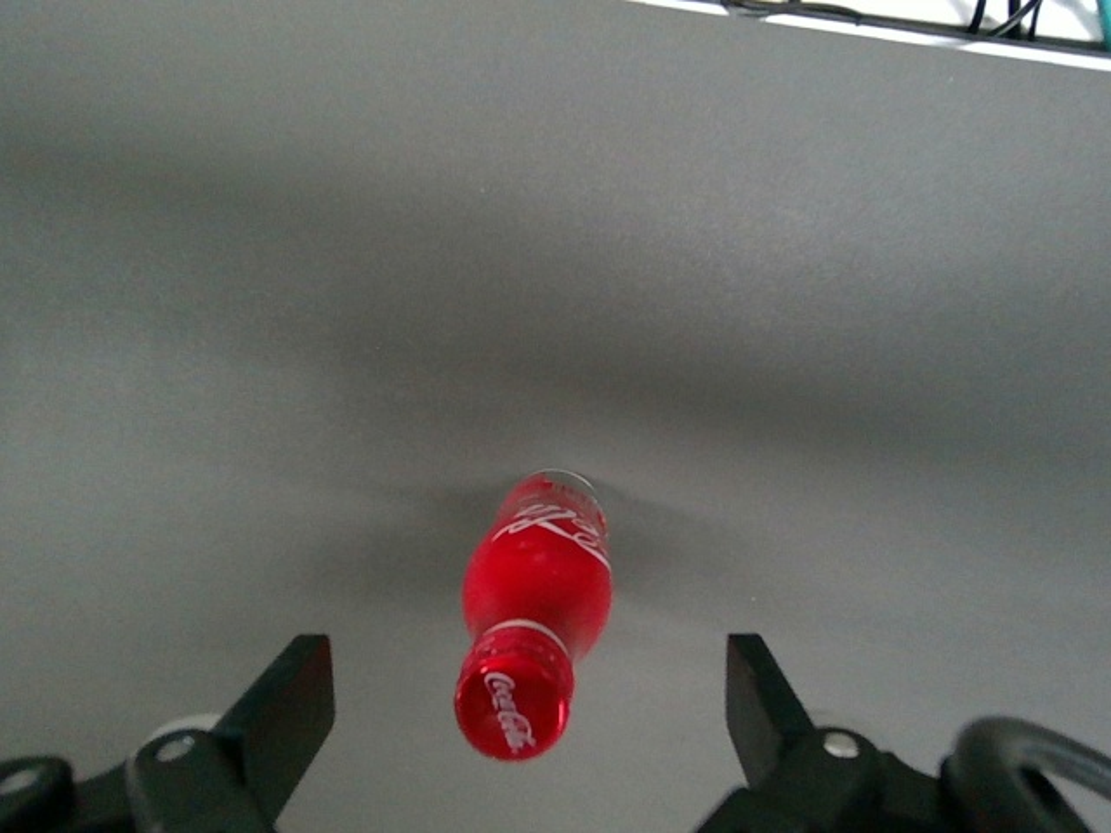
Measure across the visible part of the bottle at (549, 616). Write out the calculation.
True size ≈ 4.4 cm
Opposite edges: (464, 611), (605, 620)
Apparent size = √((605 - 464)² + (620 - 611)²) = 141 px
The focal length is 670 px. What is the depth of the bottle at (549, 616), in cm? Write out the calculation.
Distance from the camera = focal length · true size / apparent size = 670 · 4.4 / 141 = 20.9 cm
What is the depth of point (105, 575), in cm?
34.5
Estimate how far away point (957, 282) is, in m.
0.321
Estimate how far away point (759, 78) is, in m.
0.315
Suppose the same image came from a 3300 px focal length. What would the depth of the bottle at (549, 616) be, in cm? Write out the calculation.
Distance from the camera = focal length · true size / apparent size = 3300 · 4.4 / 141 = 103.0 cm
